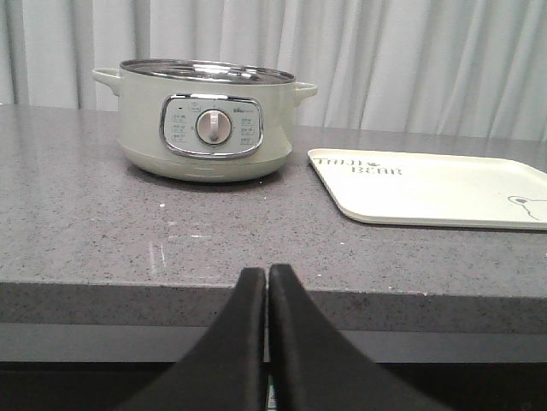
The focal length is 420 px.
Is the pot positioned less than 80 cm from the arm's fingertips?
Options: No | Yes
Yes
